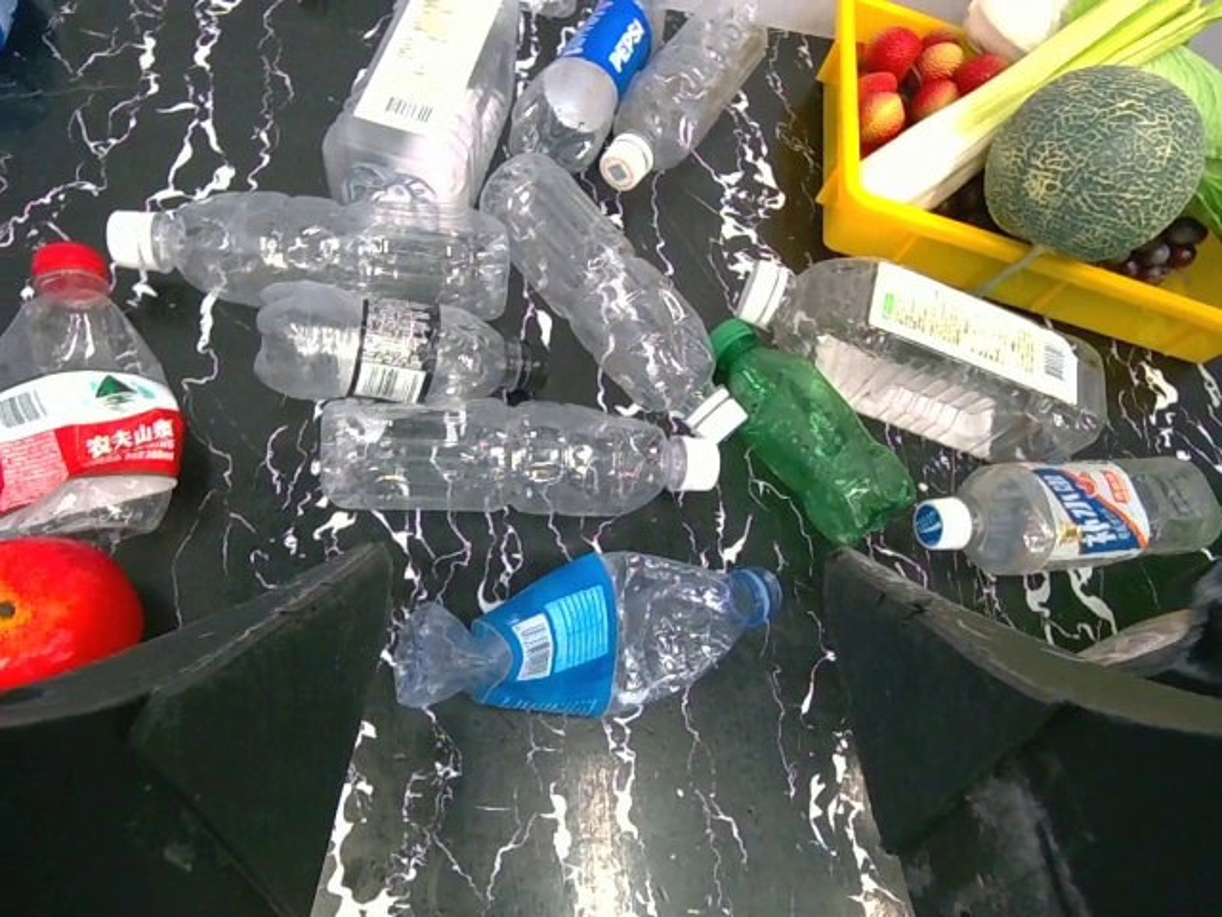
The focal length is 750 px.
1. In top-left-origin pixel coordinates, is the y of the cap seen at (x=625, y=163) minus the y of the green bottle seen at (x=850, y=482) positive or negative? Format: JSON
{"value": "negative"}
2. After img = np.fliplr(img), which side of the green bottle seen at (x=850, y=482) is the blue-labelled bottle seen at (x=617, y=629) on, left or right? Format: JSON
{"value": "right"}
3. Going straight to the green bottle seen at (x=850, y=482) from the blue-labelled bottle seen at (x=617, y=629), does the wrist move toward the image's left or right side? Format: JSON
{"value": "right"}
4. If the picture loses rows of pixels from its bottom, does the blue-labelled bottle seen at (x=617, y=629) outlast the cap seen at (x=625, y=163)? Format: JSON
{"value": "no"}
